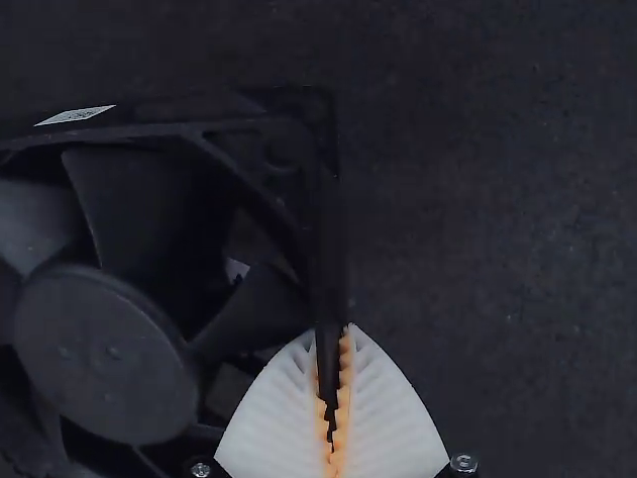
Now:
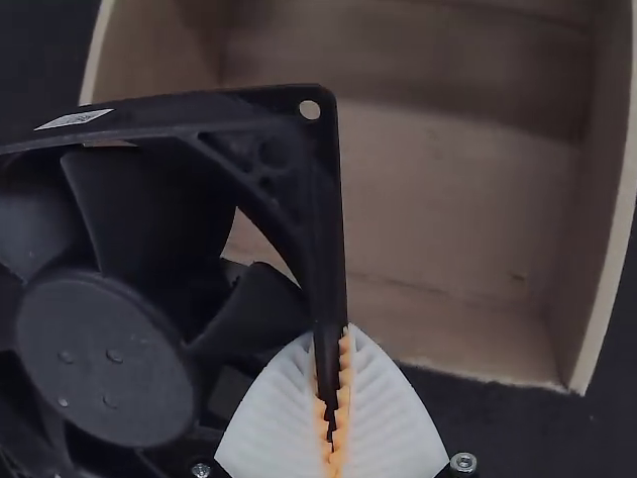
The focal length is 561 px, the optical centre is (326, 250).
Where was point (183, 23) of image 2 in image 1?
out of view
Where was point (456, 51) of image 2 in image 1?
out of view
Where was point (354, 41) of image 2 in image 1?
out of view
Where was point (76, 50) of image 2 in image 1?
out of view
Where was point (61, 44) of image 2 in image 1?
out of view
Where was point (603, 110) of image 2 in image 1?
out of view
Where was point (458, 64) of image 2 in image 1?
out of view
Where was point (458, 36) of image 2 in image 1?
out of view
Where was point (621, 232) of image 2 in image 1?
out of view
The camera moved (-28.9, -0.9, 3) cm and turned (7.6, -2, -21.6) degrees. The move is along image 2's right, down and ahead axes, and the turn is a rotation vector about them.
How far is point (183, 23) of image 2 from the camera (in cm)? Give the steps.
In image 1: out of view, so can't triangulate
Depth by eye ≈ 20.4 cm
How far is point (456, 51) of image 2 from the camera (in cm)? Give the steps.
In image 1: out of view, so can't triangulate
Depth by eye ≈ 21.8 cm
